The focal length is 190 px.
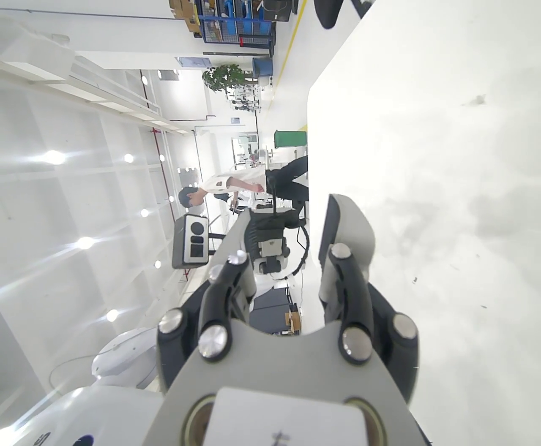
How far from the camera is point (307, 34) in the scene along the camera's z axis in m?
2.38

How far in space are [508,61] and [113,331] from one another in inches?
230.81

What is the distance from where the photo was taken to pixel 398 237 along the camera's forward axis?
0.861 feet

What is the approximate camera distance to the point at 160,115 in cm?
606.2

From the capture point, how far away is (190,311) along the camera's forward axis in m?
0.07

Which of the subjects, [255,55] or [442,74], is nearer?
[442,74]

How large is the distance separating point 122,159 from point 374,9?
6082 mm

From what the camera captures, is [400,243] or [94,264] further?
[94,264]

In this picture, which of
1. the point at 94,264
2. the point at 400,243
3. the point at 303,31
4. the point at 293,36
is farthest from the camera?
the point at 94,264

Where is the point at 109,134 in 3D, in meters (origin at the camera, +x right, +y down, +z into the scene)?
(-4.143, -1.726, 4.406)

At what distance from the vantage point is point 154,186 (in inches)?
218.30

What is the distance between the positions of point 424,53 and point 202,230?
0.34 metres

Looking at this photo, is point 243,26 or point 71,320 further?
point 243,26

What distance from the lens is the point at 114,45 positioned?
3712mm

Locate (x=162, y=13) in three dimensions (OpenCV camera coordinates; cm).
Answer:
(-248.4, -389.3, 374.0)

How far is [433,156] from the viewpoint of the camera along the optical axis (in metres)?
0.20

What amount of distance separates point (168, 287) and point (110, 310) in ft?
5.35

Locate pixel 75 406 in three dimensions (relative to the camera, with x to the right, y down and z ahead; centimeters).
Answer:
(-35.4, 33.1, 30.8)

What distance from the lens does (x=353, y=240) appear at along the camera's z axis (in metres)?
0.10

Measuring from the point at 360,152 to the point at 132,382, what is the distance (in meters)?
0.73

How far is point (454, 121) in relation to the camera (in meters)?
0.18

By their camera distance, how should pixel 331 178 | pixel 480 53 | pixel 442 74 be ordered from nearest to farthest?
pixel 480 53 → pixel 442 74 → pixel 331 178

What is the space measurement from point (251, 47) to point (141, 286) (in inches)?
244.48
